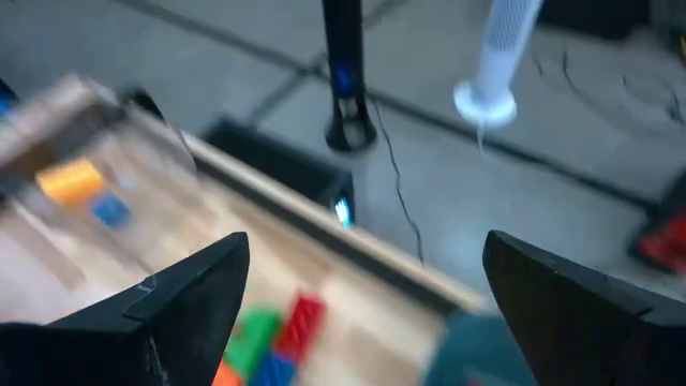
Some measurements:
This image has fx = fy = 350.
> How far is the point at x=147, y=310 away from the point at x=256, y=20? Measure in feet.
About 8.7 ft
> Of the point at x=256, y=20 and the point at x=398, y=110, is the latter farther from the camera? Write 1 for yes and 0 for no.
0
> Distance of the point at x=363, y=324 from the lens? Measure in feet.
About 1.2 ft
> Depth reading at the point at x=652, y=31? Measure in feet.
About 6.6 ft
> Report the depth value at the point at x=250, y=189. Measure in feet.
About 1.5 ft
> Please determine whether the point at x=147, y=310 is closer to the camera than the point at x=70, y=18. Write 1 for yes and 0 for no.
1
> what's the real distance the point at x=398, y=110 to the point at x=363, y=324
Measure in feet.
About 5.0 ft
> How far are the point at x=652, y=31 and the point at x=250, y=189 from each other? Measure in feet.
About 8.6 ft
